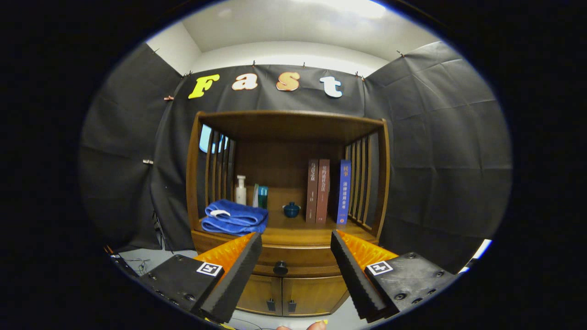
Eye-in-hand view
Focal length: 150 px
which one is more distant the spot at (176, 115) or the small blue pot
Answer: The spot at (176, 115)
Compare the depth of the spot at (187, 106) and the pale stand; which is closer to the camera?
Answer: Not found
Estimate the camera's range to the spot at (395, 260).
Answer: About 0.061 metres
